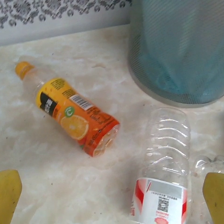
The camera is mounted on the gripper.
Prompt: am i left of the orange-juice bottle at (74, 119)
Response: no

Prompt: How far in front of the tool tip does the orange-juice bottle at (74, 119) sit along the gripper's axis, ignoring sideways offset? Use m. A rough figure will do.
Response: 0.15 meters

